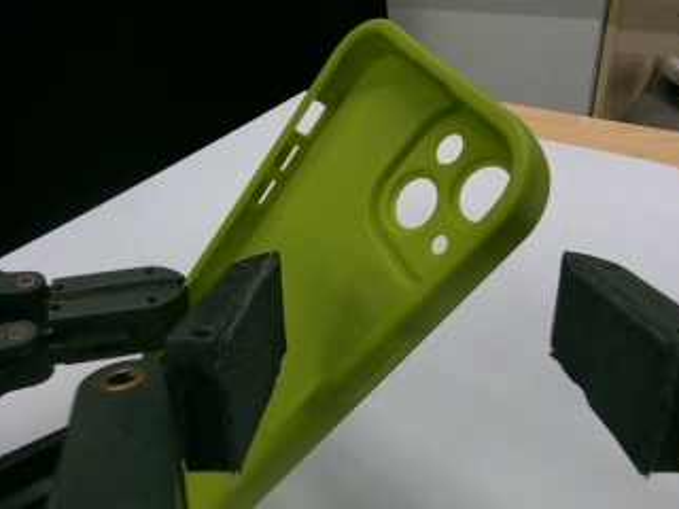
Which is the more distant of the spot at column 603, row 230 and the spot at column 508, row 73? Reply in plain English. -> The spot at column 508, row 73.
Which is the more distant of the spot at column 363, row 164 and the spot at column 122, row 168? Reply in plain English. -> The spot at column 122, row 168.
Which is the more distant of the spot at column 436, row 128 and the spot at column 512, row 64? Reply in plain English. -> The spot at column 512, row 64.
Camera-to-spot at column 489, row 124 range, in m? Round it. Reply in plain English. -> Around 0.09 m.
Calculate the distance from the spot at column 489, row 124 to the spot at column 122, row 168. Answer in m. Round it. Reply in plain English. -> It comes to 1.15 m.
